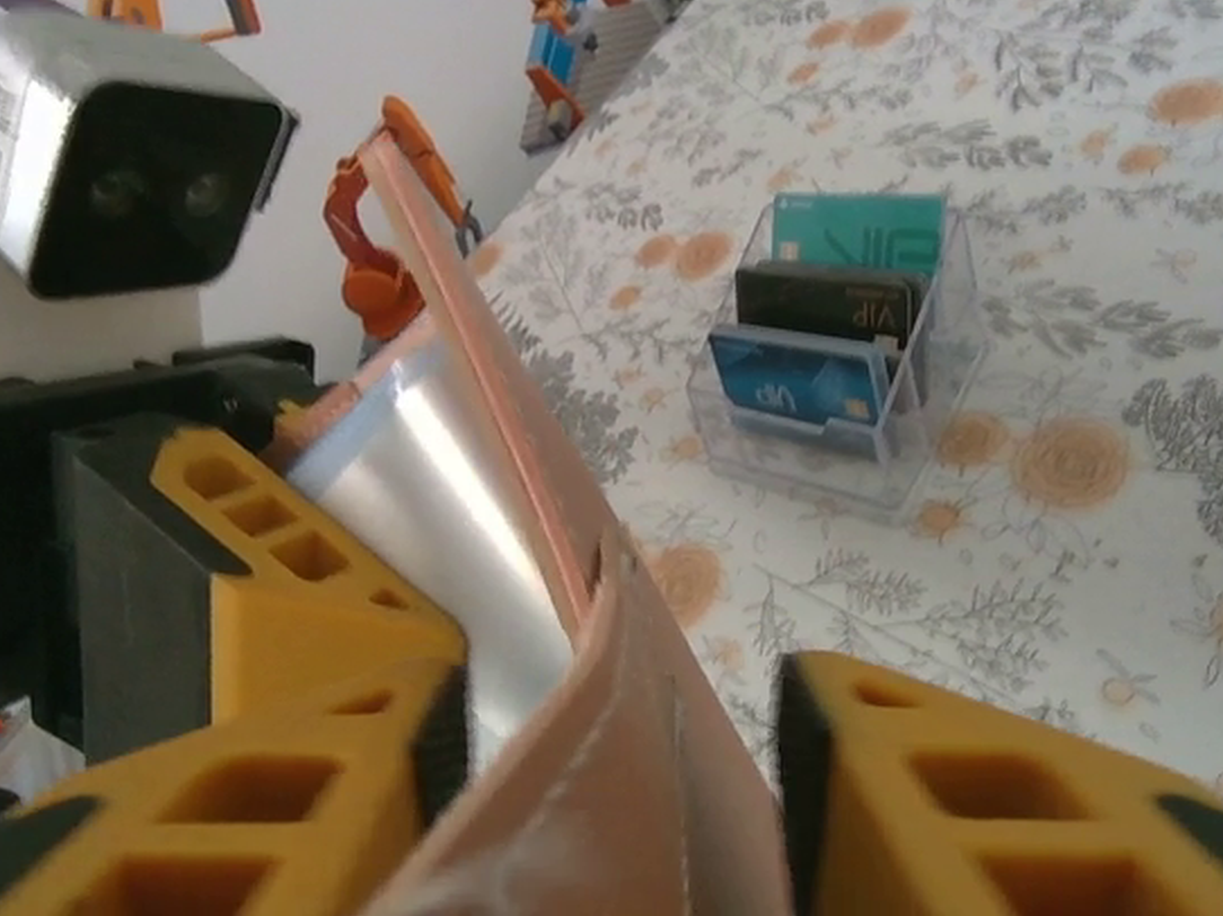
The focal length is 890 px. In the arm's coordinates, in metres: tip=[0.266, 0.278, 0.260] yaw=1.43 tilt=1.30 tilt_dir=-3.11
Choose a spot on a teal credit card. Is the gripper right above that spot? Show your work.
Teal credit card: pixel (890, 231)
Where the gripper would land: below the picture
Error right in the picture ~ 0.027 m
Error up in the picture ~ 0.271 m
Picture right, in the arm's axes = (cos(yaw), sin(yaw)) = (cos(1.43), sin(1.43)) = (0.140, 0.990)
Picture up, in the arm's axes = (-sin(yaw), cos(yaw)) = (-0.990, 0.140)
Move = error right * picture right + error up * picture up = 0.027 * (0.140, 0.990) + 0.271 * (-0.990, 0.140) = (-0.265, 0.065) m
New position = tip + move = (0.266, 0.278) + (-0.265, 0.065) = (0.001, 0.343) m
Length of the move = sqrt((-0.265)**2 + 0.065**2) = 0.273 m
Lined up (within 0.02 m)? 0.273 >= 0.02, so no
